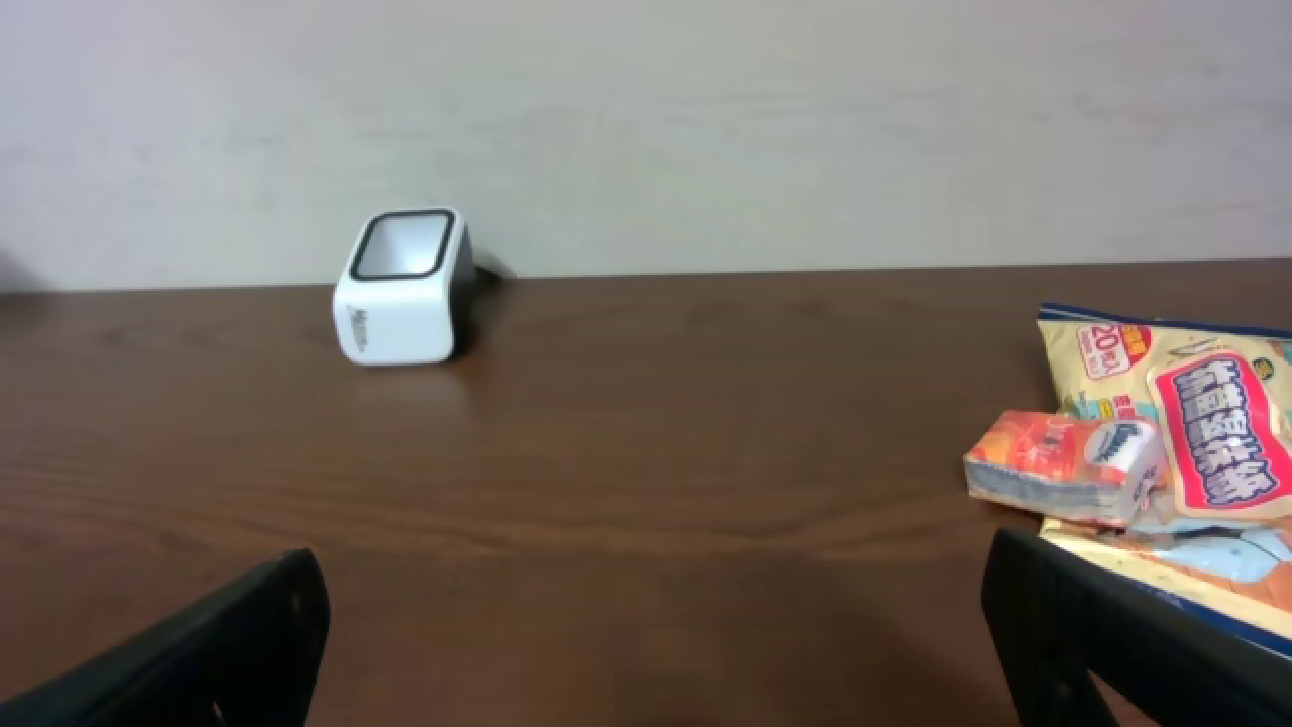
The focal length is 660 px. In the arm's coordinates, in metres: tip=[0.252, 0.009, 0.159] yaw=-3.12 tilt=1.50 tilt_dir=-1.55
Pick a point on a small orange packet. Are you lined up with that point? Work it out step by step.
Small orange packet: at (1060, 463)
Spot straight below the gripper: below the image
Error right in the image ~ 0.192 m
Error up in the image ~ 0.185 m
Image right, in the arm's axes = (cos(yaw), sin(yaw)) = (cos(-3.12), sin(-3.12)) = (-1.000, -0.022)
Image up, in the arm's axes = (-sin(yaw), cos(yaw)) = (0.022, -1.000)
Move = error right * image right + error up * image up = 0.192 * (-1.000, -0.022) + 0.185 * (0.022, -1.000) = (-0.188, -0.189) m
Goal = tip + move = (0.252, 0.009) + (-0.188, -0.189) = (0.064, -0.180) m
Length of the move = sqrt((-0.188)**2 + (-0.189)**2) = 0.267 m
Lined up (within 0.02 m)? 0.267 >= 0.02, so no
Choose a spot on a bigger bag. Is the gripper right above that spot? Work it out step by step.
Bigger bag: at (1183, 394)
Spot straight below the gripper: below the image
Error right in the image ~ 0.265 m
Error up in the image ~ 0.213 m
Image right, in the arm's axes = (cos(yaw), sin(yaw)) = (cos(-3.12), sin(-3.12)) = (-1.000, -0.022)
Image up, in the arm's axes = (-sin(yaw), cos(yaw)) = (0.022, -1.000)
Move = error right * image right + error up * image up = 0.265 * (-1.000, -0.022) + 0.213 * (0.022, -1.000) = (-0.260, -0.219) m
Goal = tip + move = (0.252, 0.009) + (-0.260, -0.219) = (-0.008, -0.210) m
Length of the move = sqrt((-0.260)**2 + (-0.219)**2) = 0.340 m
Lined up (within 0.02 m)? 0.340 >= 0.02, so no
